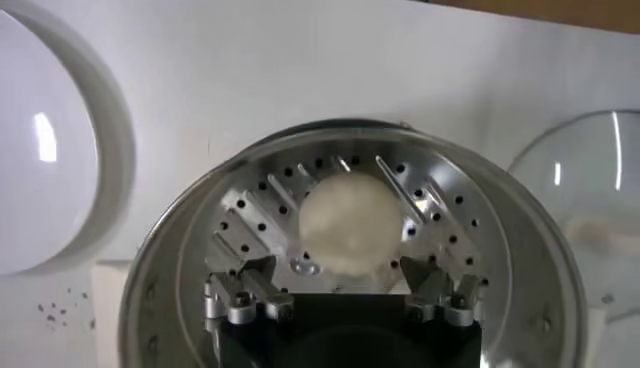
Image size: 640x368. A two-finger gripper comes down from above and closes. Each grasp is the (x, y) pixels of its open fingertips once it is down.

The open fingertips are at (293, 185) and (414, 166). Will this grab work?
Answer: No

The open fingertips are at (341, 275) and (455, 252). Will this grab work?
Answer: No

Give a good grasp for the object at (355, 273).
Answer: [[291, 234], [408, 206]]

